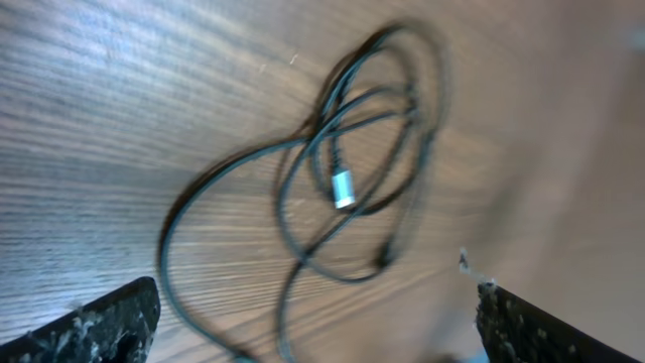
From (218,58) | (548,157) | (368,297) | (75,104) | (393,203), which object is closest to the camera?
(75,104)

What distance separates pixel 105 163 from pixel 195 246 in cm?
6.2

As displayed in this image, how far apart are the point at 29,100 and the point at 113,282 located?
85mm

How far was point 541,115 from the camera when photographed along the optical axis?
466mm

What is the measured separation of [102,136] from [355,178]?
0.159m

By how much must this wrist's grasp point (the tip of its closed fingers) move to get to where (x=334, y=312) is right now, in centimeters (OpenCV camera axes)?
(1.0, 8.0, 19.1)

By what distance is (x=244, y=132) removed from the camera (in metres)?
0.170

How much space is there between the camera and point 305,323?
26.3 cm

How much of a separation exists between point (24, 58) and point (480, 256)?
0.539 meters

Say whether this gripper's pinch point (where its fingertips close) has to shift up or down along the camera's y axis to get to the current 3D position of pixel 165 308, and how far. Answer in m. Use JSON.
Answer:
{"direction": "down", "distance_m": 0.034}

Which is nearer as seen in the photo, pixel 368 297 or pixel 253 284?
pixel 253 284

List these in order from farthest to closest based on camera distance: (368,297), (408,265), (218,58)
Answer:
(408,265) → (368,297) → (218,58)

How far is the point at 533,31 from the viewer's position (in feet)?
1.160

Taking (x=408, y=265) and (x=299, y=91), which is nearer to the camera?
(x=299, y=91)

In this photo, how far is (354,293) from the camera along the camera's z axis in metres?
0.297

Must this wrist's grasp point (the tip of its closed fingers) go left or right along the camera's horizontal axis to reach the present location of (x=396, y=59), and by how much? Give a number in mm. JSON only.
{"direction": "right", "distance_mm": 52}

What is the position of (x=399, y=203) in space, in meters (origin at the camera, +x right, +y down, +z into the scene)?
(0.068, 0.019, 0.293)

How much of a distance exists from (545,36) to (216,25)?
1.322 feet

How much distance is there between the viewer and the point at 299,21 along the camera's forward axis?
0.169 metres

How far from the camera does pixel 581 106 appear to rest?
587mm

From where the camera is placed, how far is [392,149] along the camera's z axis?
0.258 meters

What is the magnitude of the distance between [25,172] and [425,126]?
0.257 metres

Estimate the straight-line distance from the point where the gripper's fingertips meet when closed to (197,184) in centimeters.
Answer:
9.7

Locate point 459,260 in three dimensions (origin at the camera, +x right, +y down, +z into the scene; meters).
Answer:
(0.185, 0.107, 0.445)

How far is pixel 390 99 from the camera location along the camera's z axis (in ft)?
0.777

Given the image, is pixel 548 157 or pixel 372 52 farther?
pixel 548 157

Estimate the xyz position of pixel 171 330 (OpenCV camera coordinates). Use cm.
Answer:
(-8.5, 8.3, 18.2)
